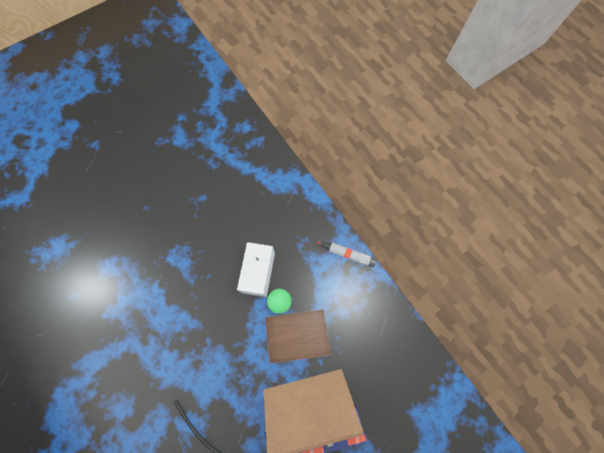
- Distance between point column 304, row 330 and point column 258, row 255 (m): 0.149
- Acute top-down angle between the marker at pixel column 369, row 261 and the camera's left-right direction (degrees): 21
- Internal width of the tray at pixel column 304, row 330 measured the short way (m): 0.070
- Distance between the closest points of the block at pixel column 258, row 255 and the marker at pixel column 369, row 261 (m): 0.078
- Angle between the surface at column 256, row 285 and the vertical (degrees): 90
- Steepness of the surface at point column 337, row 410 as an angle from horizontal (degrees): 52
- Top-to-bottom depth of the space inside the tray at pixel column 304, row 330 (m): 0.008
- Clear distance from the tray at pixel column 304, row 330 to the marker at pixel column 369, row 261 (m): 0.097
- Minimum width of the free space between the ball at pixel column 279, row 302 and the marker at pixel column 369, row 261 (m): 0.102
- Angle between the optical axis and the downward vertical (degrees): 17
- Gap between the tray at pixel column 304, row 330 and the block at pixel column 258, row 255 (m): 0.033
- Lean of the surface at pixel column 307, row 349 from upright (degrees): 90
